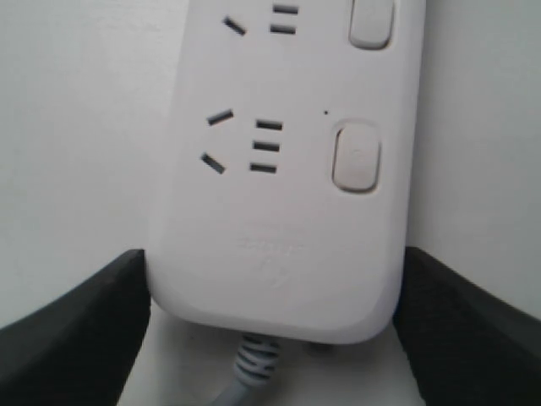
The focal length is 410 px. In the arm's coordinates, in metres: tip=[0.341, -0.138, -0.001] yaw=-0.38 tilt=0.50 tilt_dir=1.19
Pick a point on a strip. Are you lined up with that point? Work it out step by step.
Strip: pixel (280, 211)
Spot straight below the gripper: (274, 295)
Offset right in the image ~ 0.001 m
Offset up in the image ~ 0.022 m
Image right, in the arm's axes = (cos(yaw), sin(yaw)) = (cos(-0.38), sin(-0.38)) = (0.929, -0.371)
Image up, in the arm's axes = (-sin(yaw), cos(yaw)) = (0.371, 0.929)
Move = offset right * image right + offset up * image up = 0.001 * (0.929, -0.371) + 0.022 * (0.371, 0.929) = (0.009, 0.020) m
Target = tip + move = (0.341, -0.138) + (0.009, 0.020) = (0.350, -0.118) m
Length of the move = sqrt(0.009**2 + 0.020**2) = 0.022 m
Lined up (within 0.02 m)? 0.022 >= 0.02, so no
